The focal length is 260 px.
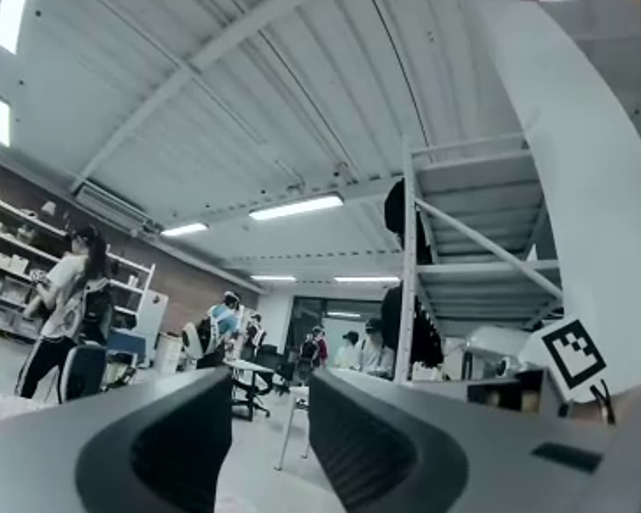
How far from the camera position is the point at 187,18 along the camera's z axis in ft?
4.229

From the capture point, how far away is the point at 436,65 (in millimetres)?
1574

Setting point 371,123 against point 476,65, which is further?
point 371,123

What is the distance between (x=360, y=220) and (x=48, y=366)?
3641mm

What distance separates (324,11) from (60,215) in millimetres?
4777

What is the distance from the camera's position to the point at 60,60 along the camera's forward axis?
1354 mm

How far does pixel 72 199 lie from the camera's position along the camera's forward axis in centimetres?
334.6

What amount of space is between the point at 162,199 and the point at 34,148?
224.1 centimetres

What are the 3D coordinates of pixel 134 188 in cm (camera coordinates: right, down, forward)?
(-289.2, -106.1, 344.8)

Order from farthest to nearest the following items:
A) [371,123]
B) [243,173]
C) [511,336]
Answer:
[243,173] → [371,123] → [511,336]

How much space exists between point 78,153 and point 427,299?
4.367 meters

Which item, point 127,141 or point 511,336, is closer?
point 511,336

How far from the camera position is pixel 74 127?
2155mm

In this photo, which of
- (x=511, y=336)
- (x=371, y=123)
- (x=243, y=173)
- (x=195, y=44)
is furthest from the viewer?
(x=243, y=173)

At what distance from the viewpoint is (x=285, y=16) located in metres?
1.335

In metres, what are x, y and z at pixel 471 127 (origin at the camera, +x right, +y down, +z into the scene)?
(1.312, -1.063, 2.025)

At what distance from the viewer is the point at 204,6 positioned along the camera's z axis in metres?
1.226

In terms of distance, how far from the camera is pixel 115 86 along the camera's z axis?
69.03 inches

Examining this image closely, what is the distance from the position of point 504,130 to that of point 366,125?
1.217m

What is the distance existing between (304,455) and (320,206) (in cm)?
267.0

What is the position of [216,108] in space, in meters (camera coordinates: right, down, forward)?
(-0.908, -1.362, 2.084)

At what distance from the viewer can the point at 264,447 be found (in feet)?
8.159

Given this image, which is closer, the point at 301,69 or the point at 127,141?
the point at 301,69
